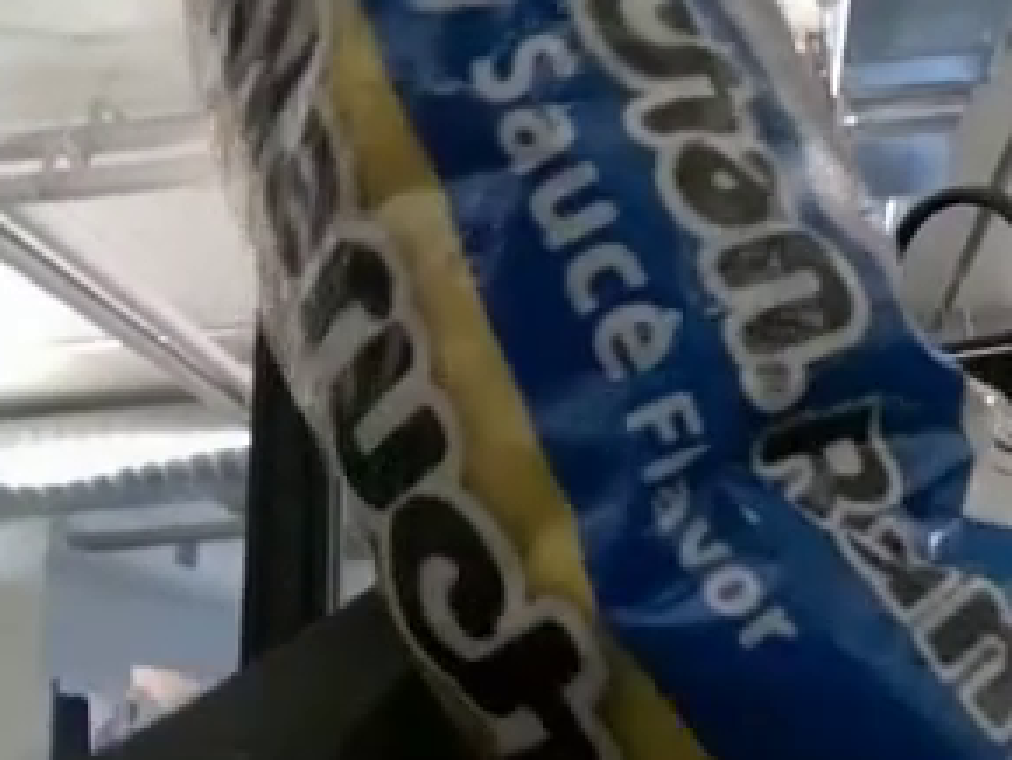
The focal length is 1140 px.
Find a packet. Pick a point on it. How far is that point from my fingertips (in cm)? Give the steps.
Where the fingertips would meet: at (783, 550), depth ≈ 10.9 cm
Packet: at (747, 576), depth ≈ 6.3 cm
Ahead = object depth − fingertip depth = 6.3 − 10.9 = -4.6 cm
Right of the fingertips ≈ -0.6 cm
Down from the fingertips ≈ -0.6 cm
Straight-line distance = √(ahead² + right² + down²) = √((-4.6)² + (-0.6)² + (-0.6)²) = 4.7 cm
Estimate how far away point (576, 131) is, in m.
0.07
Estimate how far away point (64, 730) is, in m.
4.72
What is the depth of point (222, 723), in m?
0.06
